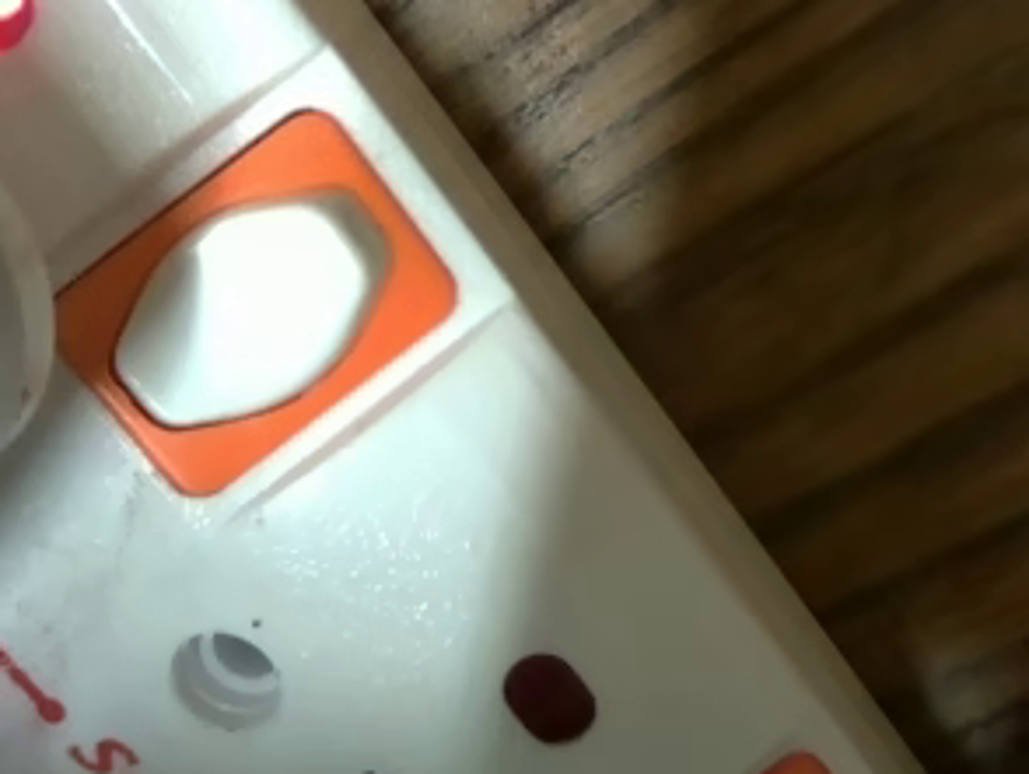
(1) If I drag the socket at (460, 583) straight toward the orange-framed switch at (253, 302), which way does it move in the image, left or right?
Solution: left
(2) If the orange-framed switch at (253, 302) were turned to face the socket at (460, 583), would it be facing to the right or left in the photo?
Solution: right
